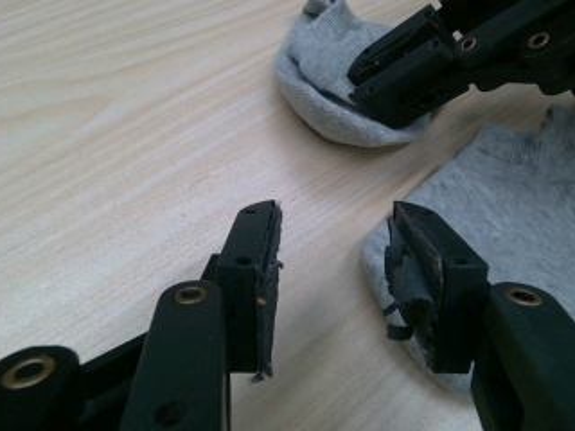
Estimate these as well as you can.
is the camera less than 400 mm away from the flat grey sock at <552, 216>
yes
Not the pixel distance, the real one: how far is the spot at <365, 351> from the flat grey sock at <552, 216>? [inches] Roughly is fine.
4 in
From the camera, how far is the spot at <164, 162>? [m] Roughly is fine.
0.16 m
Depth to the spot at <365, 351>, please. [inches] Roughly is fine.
5 in
